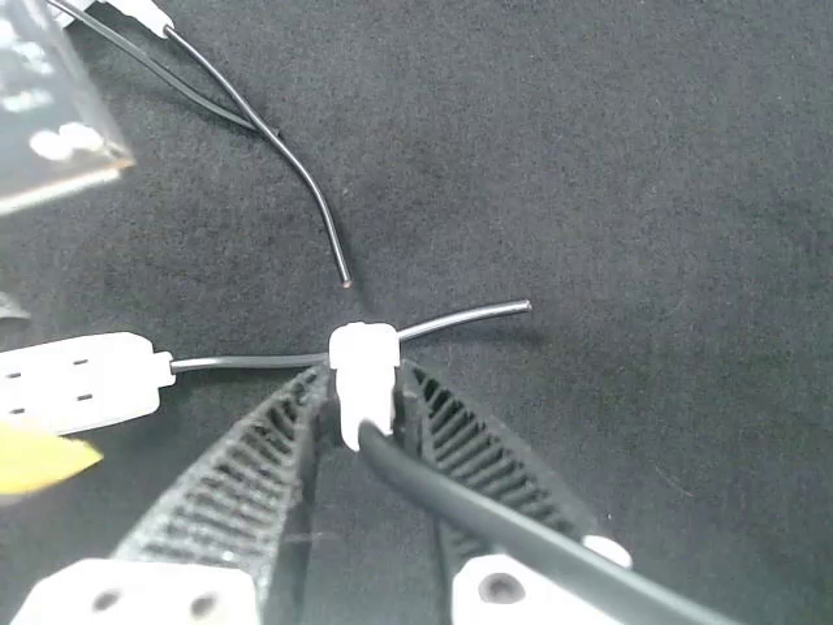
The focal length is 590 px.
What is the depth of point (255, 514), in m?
0.09
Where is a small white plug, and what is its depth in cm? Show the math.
Location: (362, 378)
Opposite edges: (336, 385), (393, 388)
Apparent span = √((393 - 336)² + (388 - 385)²) = 57 px
Real span ≈ 1.2 cm
Depth = focal length · real span / apparent span = 590 · 1.2 / 57 = 12.4 cm
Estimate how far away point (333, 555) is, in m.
0.20
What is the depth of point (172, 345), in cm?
21.4
